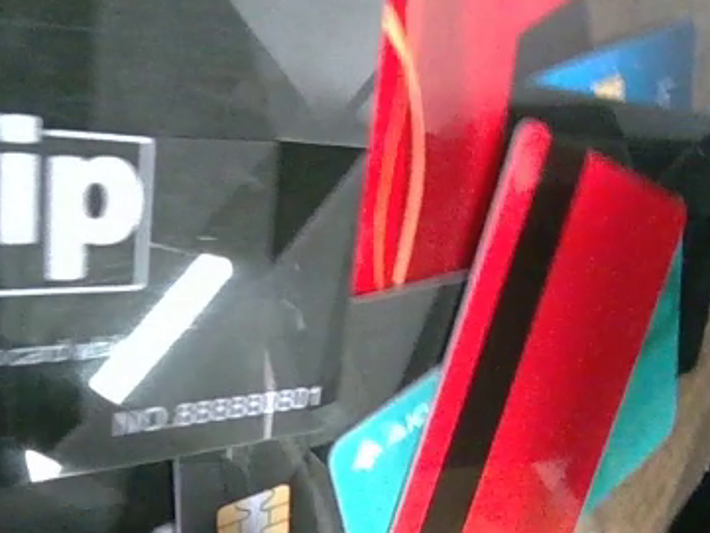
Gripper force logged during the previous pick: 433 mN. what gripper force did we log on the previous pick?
433 mN
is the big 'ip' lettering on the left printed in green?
No, those letters are white or silver.
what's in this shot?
A close, blurry view of a pile of overlapping plastic-looking cards in black, red, teal and blue.
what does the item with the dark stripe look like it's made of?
It looks like plastic.
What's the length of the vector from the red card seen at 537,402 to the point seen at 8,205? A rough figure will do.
~10 cm
